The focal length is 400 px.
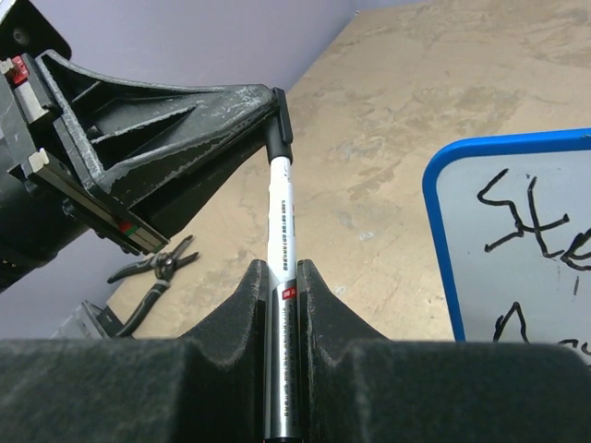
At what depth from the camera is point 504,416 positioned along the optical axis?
3.2 centimetres

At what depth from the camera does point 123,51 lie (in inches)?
21.49

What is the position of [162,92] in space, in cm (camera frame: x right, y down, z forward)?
(-6.3, -6.1, 18.9)

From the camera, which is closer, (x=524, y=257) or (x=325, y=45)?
(x=524, y=257)

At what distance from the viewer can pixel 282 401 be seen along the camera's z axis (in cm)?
9.5

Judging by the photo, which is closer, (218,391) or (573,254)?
(218,391)

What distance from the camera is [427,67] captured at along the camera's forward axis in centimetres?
56.6

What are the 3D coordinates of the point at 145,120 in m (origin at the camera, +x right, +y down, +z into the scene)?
(-0.070, -0.047, 0.186)

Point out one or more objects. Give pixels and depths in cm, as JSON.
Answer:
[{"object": "board", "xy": [526, 305], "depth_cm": 17.8}, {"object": "silver-white marker", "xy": [281, 221], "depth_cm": 14.9}]

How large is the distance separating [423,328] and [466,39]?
429 millimetres

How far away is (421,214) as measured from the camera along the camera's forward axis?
0.41m

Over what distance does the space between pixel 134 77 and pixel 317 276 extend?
1.787 ft

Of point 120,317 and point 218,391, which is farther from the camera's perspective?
point 120,317

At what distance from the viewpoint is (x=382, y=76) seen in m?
0.61

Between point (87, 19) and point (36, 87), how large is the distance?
0.41 metres

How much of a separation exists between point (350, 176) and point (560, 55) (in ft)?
0.89

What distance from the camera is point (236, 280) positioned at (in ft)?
1.59

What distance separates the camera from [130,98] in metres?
0.19
